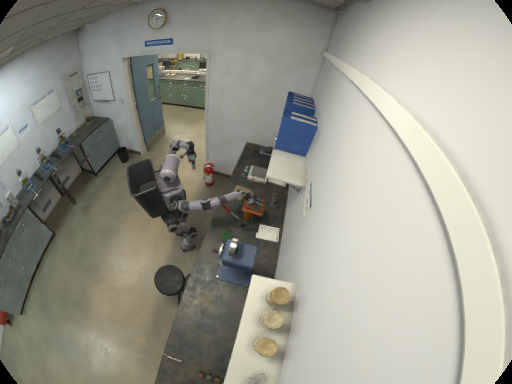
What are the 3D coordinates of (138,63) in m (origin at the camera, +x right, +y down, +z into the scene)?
(-1.959, -2.142, 2.104)

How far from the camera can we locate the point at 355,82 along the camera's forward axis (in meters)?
0.61

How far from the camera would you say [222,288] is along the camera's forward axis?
4.282ft

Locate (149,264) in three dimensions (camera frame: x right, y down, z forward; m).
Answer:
(-1.435, 0.977, 2.068)

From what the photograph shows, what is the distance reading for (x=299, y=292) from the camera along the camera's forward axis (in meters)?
0.79

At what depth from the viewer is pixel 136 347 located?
4.331ft

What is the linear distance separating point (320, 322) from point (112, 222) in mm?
3093

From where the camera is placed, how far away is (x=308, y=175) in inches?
51.95

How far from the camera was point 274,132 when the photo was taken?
2.41 meters

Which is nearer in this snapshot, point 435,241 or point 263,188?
point 435,241

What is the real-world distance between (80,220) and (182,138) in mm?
2766

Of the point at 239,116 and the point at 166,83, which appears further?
the point at 166,83

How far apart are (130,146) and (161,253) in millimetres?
2454

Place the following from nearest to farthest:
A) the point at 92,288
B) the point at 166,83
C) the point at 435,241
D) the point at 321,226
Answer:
1. the point at 435,241
2. the point at 321,226
3. the point at 92,288
4. the point at 166,83

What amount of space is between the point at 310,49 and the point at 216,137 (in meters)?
1.80

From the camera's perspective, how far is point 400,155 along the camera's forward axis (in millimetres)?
355

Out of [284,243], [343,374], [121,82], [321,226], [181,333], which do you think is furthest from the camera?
[121,82]

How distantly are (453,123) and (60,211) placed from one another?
4.56 m

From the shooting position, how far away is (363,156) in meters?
0.56

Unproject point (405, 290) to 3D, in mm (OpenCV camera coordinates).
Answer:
(281, 185, 231)

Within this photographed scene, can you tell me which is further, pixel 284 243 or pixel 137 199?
pixel 284 243

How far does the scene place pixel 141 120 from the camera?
2.83m

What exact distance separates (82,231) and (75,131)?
1923 millimetres
